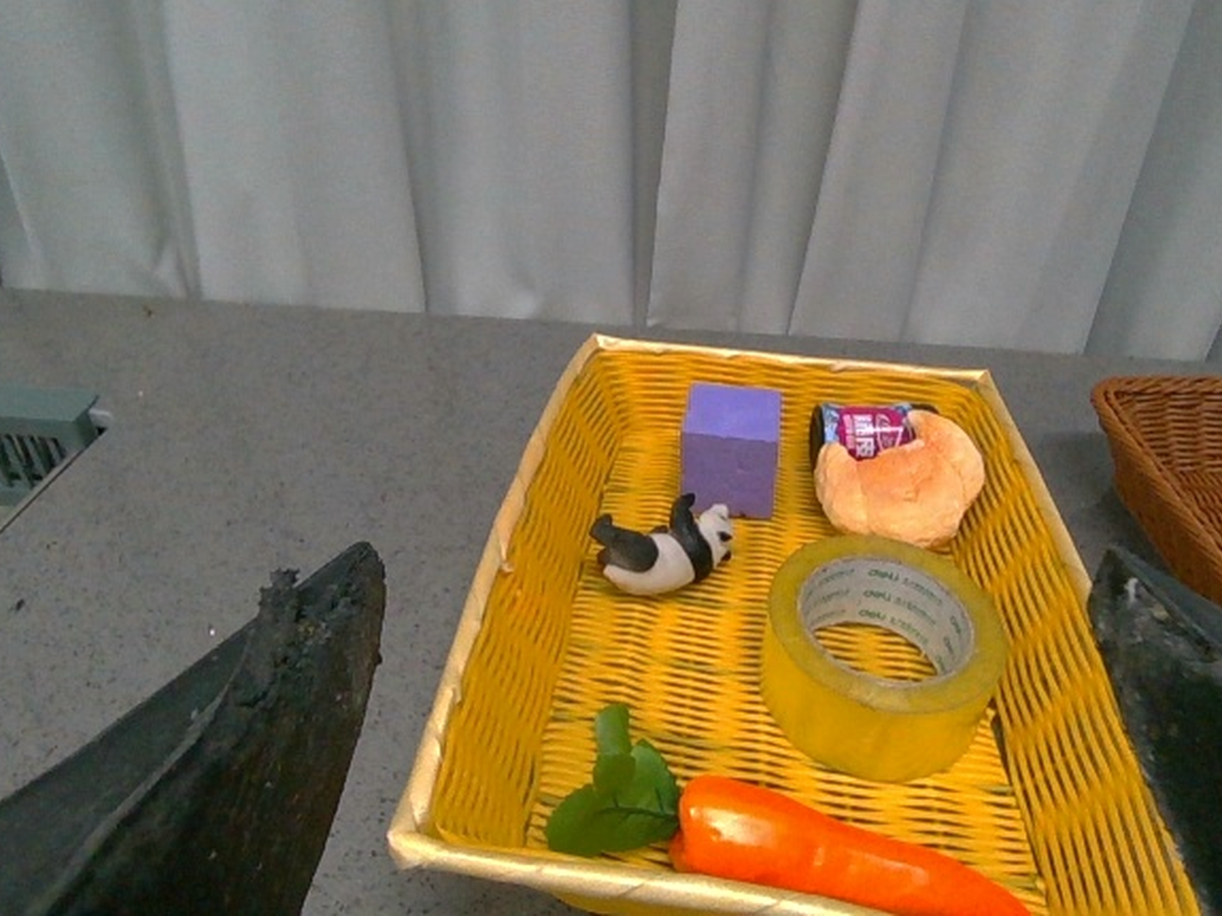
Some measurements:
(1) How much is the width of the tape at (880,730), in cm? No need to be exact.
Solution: ~10 centimetres
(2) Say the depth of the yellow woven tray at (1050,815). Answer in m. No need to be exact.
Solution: ~0.35 metres
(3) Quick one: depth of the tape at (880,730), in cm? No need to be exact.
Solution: ~35 centimetres
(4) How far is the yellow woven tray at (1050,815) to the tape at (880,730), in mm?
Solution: ~80 millimetres
